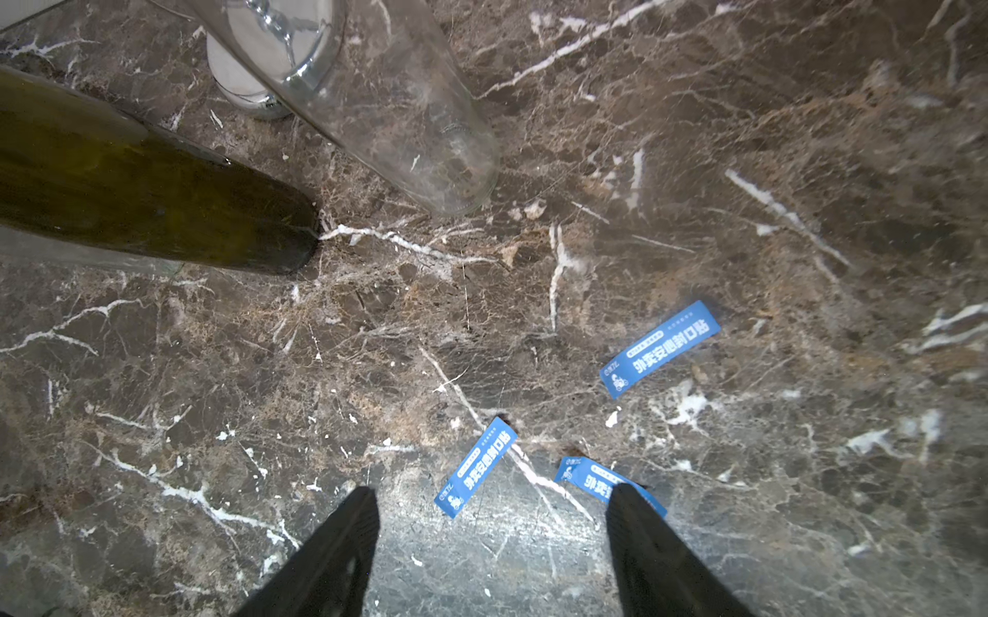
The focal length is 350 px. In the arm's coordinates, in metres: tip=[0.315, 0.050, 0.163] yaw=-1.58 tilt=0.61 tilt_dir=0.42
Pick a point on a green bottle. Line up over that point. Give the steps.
Green bottle: pixel (104, 181)
Where the gripper would land: (556, 404)
Error right in the image ≈ -0.207 m
Error up in the image ≈ 0.115 m
Image right, in the arm's axes = (cos(yaw), sin(yaw)) = (cos(-1.58), sin(-1.58)) = (-0.009, -1.000)
Image up, in the arm's axes = (-sin(yaw), cos(yaw)) = (1.000, -0.009)
Move = error right · image right + error up · image up = -0.207 · (-0.009, -1.000) + 0.115 · (1.000, -0.009) = (0.117, 0.206) m
New position = tip + move = (0.315, 0.050) + (0.117, 0.206) = (0.432, 0.256) m
Distance to move = √(0.117² + 0.206²) = 0.237 m
Lined up already (within 0.02 m)? 0.237 ≥ 0.02, so no
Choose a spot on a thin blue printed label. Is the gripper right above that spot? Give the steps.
Thin blue printed label: pixel (581, 472)
Where the gripper would land: (556, 404)
Error right in the image ≈ 0.016 m
Error up in the image ≈ -0.042 m
Image right, in the arm's axes = (cos(yaw), sin(yaw)) = (cos(-1.58), sin(-1.58)) = (-0.009, -1.000)
Image up, in the arm's axes = (-sin(yaw), cos(yaw)) = (1.000, -0.009)
Move = error right · image right + error up · image up = 0.016 · (-0.009, -1.000) + (-0.042) · (1.000, -0.009) = (-0.042, -0.016) m
New position = tip + move = (0.315, 0.050) + (-0.042, -0.016) = (0.273, 0.034) m
Distance to move = √((-0.042)² + (-0.016)²) = 0.045 m
Lined up (within 0.02 m)? 0.045 ≥ 0.02, so no
